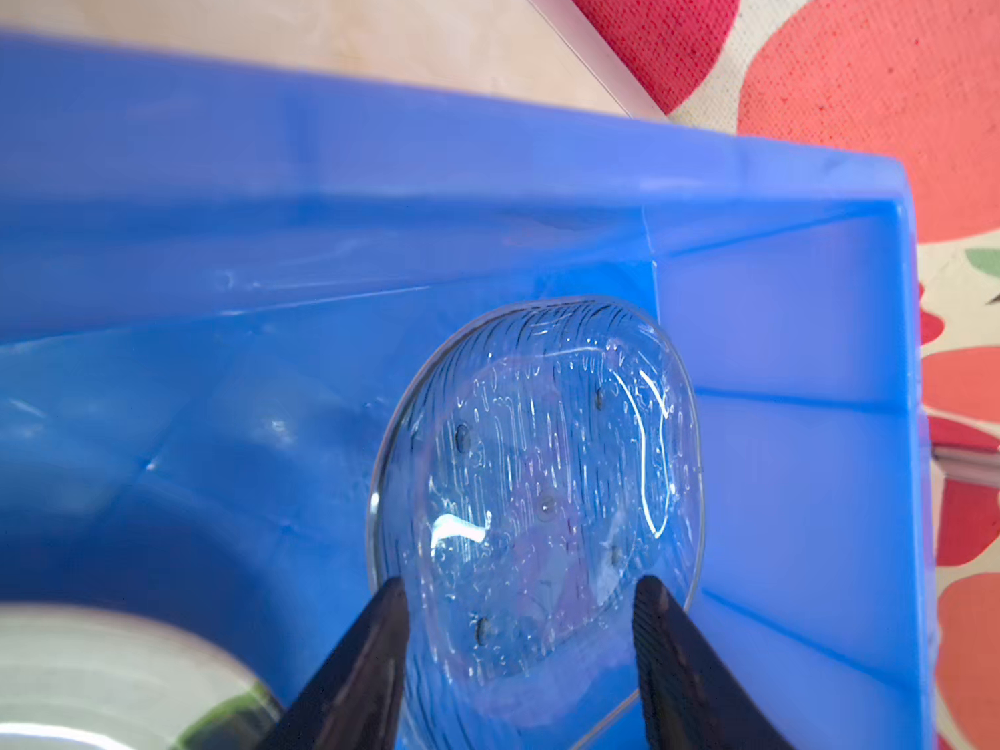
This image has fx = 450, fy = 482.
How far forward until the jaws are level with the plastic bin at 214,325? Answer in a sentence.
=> Moving straight along its axis, the tool tip reaches the level of the plastic bin at 214,325 after 4.3 centimeters.
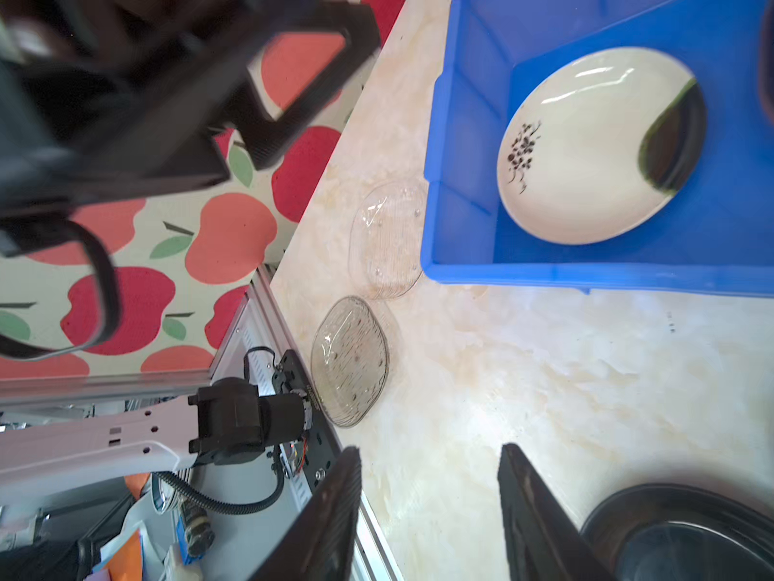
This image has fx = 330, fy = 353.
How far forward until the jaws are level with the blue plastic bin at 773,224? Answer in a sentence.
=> Moving straight along its axis, the tool tip reaches the level of the blue plastic bin at 773,224 after 13.2 centimeters.
